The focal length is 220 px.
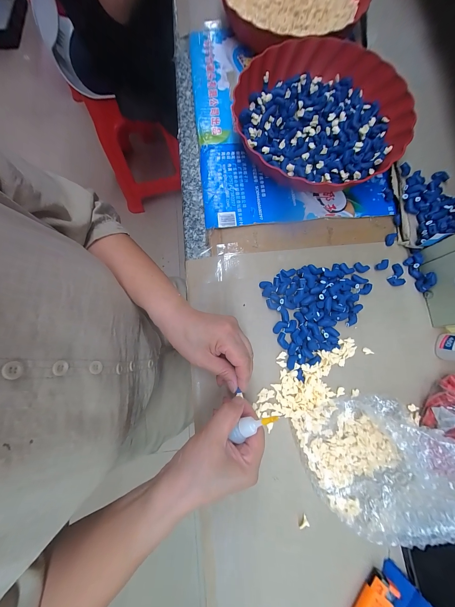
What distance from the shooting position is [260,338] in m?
0.282

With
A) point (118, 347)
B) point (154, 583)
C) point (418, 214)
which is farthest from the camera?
point (154, 583)

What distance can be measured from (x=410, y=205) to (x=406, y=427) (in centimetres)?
28.1

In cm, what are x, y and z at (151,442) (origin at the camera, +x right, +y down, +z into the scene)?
(-14.2, 25.8, 40.2)

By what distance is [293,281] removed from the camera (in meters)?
0.295

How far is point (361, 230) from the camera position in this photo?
0.317 meters

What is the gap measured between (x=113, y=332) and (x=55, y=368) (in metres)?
0.063

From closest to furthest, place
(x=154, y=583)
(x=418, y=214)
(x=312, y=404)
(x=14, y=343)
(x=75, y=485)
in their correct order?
(x=14, y=343)
(x=75, y=485)
(x=312, y=404)
(x=418, y=214)
(x=154, y=583)

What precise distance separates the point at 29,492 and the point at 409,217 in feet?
1.596

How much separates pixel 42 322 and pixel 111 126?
39.61 inches

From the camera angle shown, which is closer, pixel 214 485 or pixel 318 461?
pixel 214 485

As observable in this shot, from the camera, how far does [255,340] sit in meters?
0.283

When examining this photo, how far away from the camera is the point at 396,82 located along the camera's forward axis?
305 millimetres

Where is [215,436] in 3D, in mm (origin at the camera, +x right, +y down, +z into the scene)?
(-12, 124, 202)

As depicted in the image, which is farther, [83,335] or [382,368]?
[382,368]

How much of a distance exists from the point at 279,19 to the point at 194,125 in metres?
0.249

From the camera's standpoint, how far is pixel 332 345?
27.6cm

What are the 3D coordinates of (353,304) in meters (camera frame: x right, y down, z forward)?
(0.168, 0.001, 0.289)

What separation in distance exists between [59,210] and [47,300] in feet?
0.368

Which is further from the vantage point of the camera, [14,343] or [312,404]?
[312,404]

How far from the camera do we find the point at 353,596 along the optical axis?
0.227 meters

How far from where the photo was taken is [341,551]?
23.6 centimetres

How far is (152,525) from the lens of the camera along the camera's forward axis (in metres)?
0.186
